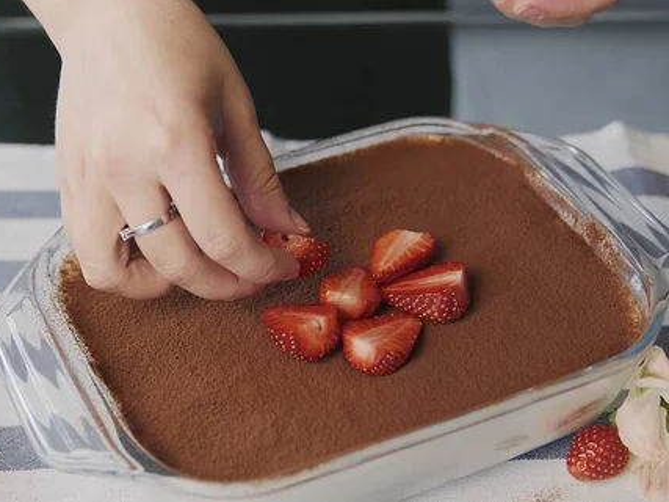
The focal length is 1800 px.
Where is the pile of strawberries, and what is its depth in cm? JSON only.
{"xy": [365, 300], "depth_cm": 94.9}
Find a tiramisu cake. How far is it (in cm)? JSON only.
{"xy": [362, 317], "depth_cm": 95.0}
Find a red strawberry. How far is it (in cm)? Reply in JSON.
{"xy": [431, 294], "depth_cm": 94.2}
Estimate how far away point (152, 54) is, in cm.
84.7
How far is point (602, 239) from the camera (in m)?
0.987
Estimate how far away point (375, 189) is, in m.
1.040
